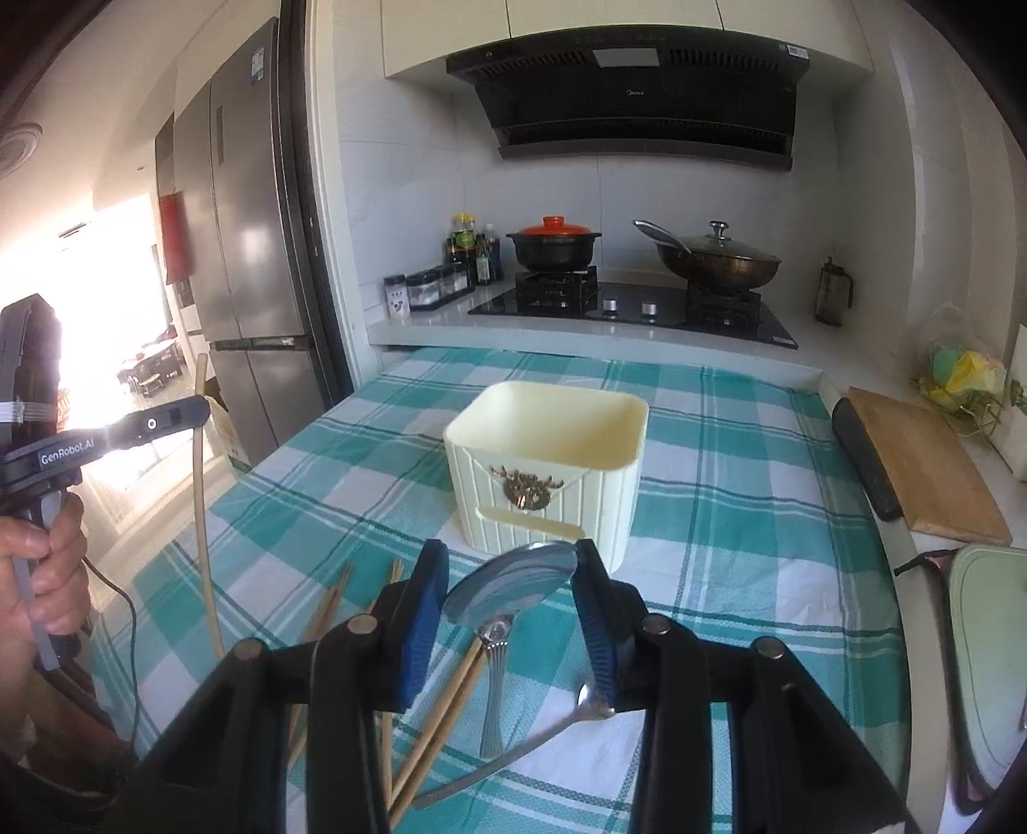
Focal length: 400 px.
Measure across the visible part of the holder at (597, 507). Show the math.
Actual size ≈ 15.4 cm
Opposite edges: (447, 456), (637, 485)
Size in pixels = √((637 - 447)² + (485 - 456)²) = 192 px
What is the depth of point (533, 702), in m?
0.245
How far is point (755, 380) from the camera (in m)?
0.616
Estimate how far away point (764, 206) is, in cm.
82.8
